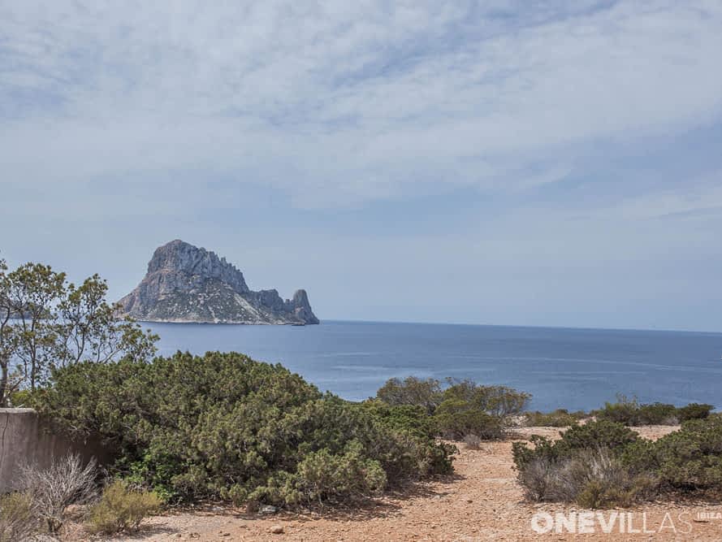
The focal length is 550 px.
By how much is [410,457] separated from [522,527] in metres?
2.86

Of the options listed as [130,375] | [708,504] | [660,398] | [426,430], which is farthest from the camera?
[660,398]

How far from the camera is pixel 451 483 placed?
30.3 ft

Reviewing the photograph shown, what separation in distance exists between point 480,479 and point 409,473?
1340 millimetres

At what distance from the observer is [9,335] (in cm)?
1076

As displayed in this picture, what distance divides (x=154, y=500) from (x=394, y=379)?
15665mm

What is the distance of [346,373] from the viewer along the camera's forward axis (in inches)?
2459

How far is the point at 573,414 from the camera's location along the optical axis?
870 inches

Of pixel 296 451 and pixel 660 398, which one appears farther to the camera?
pixel 660 398

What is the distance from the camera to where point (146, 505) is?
20.8ft

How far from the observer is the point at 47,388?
26.0ft

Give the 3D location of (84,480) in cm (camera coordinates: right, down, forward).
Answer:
(-332, 251, 660)

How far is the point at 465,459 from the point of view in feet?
38.2

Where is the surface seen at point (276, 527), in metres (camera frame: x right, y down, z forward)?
(-0.97, 2.93, 6.32)

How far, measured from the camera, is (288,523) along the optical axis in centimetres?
662

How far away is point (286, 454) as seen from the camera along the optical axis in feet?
24.4

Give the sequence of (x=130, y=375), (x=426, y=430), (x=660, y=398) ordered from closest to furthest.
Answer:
(x=130, y=375)
(x=426, y=430)
(x=660, y=398)

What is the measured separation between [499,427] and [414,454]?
639 cm

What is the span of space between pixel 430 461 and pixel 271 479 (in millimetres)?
3495

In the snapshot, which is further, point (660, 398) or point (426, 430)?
point (660, 398)

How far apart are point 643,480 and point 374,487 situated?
331cm

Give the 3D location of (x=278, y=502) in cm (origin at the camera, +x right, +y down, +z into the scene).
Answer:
(-108, 301, 718)

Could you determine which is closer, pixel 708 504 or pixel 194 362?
pixel 708 504
